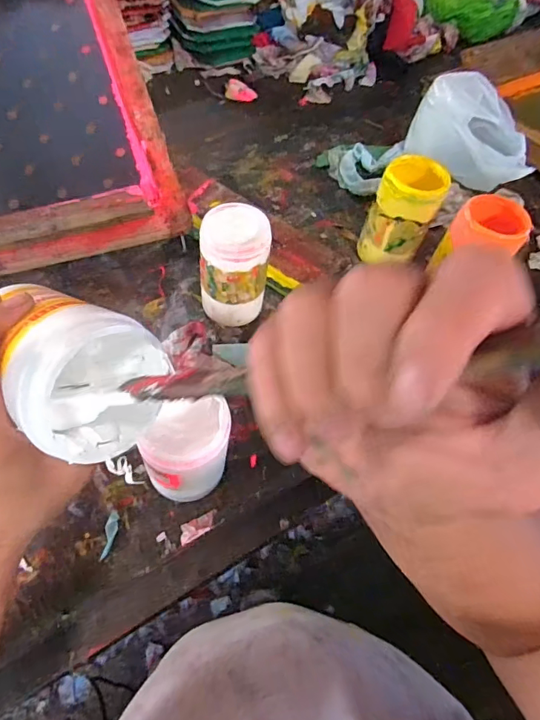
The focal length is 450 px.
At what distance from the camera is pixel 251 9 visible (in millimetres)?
1124

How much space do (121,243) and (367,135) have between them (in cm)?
65.0

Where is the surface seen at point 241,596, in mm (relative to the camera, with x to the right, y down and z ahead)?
(-94, 715, 1396)

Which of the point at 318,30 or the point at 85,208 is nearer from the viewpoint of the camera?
the point at 85,208

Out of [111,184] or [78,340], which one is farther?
[111,184]

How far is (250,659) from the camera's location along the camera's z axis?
38.1cm

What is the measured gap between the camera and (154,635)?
1293 mm

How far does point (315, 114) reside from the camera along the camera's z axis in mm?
1019

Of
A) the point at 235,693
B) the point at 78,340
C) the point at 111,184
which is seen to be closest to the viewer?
the point at 78,340

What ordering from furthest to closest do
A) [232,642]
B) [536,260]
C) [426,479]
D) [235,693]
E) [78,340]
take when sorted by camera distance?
[536,260] → [232,642] → [235,693] → [78,340] → [426,479]

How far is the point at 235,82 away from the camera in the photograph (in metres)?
1.03

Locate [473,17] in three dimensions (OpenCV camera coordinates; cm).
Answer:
(54.0, -92.6, 122.9)

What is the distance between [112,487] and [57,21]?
826 millimetres

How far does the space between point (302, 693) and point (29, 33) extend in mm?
1034

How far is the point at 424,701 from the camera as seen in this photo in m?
0.39

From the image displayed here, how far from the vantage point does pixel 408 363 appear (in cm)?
13.6

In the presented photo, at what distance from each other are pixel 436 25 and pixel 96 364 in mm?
1404

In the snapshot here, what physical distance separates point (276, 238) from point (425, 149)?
0.38 meters

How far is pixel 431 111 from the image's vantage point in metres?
0.86

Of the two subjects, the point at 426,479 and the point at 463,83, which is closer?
the point at 426,479

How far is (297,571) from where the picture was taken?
140.7 cm

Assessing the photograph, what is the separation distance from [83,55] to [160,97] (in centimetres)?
25.7

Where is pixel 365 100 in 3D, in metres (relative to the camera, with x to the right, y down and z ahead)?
(0.227, -0.631, 1.095)
